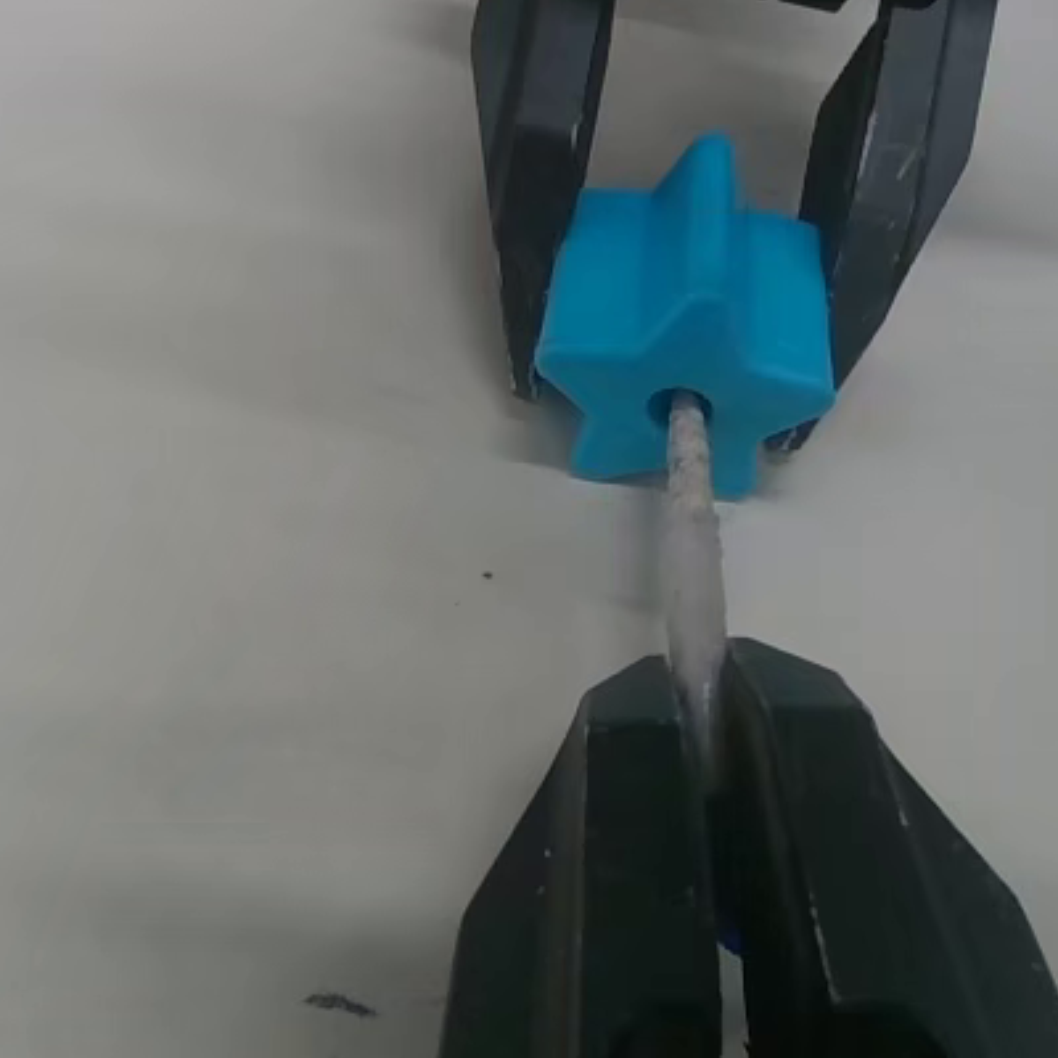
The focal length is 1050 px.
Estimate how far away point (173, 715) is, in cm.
10.8
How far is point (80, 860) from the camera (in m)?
0.100
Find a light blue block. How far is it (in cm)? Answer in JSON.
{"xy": [681, 292], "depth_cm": 11.3}
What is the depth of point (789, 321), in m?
0.122
